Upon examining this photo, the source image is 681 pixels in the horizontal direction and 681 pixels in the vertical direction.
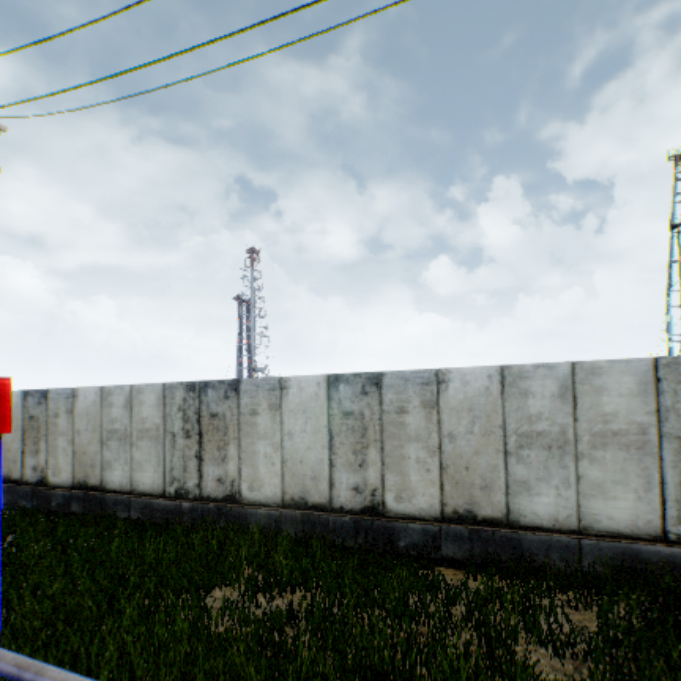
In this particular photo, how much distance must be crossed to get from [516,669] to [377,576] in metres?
3.72

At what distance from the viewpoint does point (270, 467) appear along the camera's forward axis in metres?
11.3

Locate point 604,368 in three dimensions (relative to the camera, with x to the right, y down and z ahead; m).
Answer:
(4.46, 0.50, 8.35)

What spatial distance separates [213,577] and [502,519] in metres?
5.16

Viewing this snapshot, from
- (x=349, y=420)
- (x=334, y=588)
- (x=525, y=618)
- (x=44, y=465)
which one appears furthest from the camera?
(x=44, y=465)

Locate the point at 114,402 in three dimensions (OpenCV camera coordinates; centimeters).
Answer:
(-623, 180, 1403)

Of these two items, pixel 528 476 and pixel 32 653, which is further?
pixel 528 476

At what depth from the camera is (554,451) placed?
856 centimetres

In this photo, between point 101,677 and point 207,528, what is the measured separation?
7017 millimetres

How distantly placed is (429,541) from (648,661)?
450cm

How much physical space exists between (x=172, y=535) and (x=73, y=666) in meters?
6.02

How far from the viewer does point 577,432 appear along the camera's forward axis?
8.42m

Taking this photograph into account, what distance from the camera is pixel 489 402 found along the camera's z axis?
30.1 ft

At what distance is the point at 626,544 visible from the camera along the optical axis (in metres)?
7.83

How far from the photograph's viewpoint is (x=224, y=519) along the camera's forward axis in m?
11.8

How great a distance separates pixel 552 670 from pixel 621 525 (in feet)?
11.0

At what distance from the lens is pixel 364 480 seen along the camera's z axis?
10.2m

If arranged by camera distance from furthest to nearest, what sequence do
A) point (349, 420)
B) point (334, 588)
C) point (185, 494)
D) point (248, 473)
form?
point (185, 494)
point (248, 473)
point (349, 420)
point (334, 588)

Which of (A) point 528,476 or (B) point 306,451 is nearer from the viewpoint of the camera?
(A) point 528,476

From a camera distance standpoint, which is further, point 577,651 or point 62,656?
point 577,651

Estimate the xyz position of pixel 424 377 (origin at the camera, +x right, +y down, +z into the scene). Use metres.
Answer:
(1.67, 0.78, 9.84)

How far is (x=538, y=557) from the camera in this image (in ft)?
27.7

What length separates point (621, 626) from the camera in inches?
237
